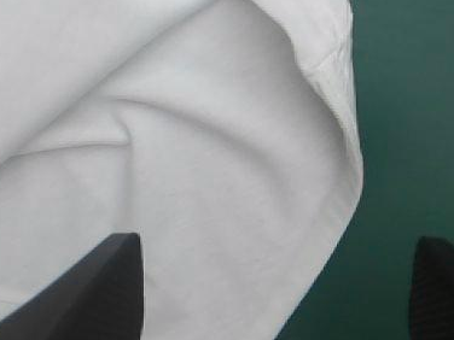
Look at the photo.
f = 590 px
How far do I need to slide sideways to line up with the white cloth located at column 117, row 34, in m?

left by 0.06

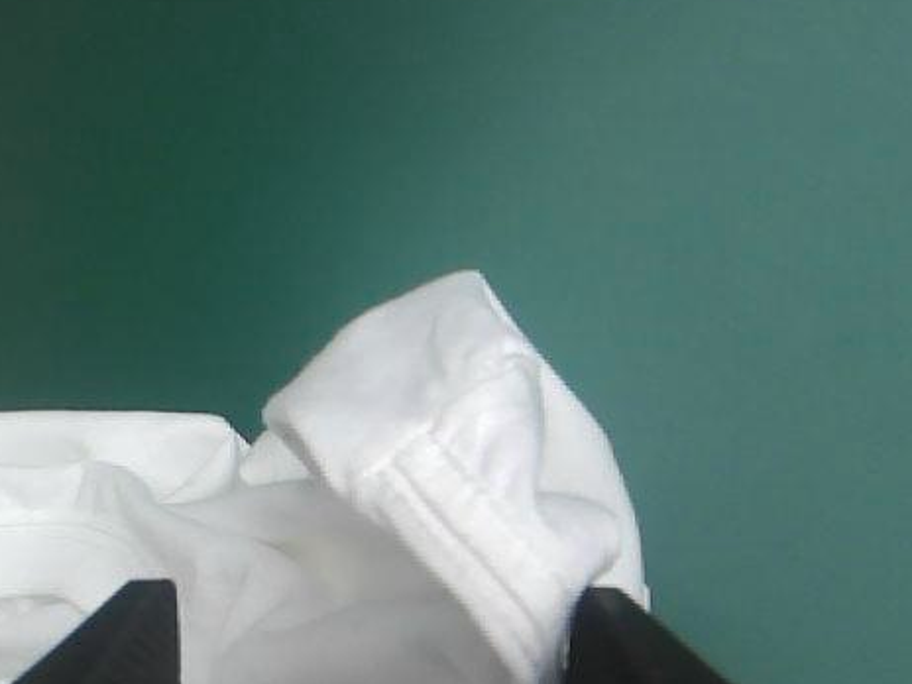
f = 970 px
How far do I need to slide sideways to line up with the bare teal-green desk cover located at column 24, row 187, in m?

left by 0.11

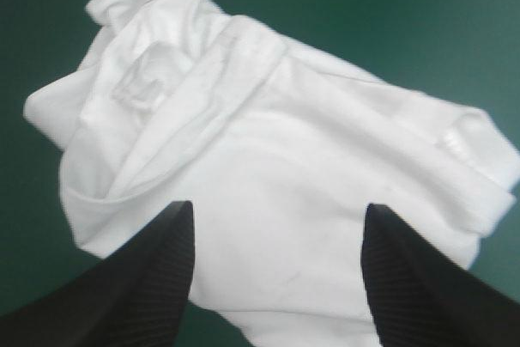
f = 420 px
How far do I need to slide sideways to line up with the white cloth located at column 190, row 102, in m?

left by 0.06

